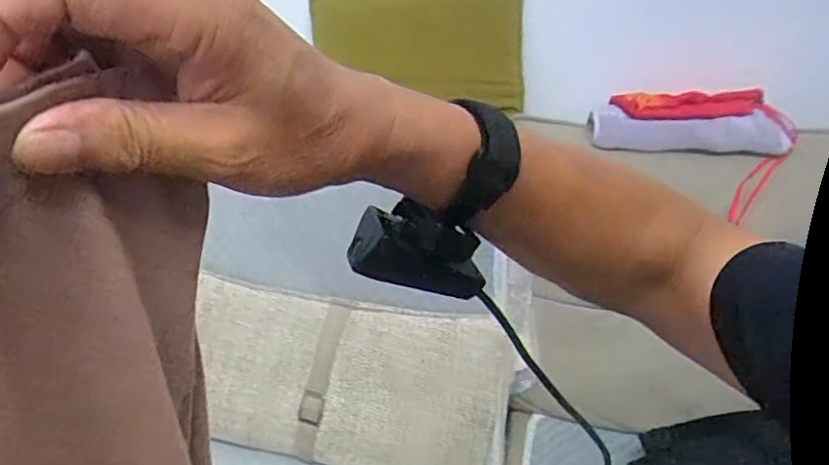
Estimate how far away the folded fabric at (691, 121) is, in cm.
106.8
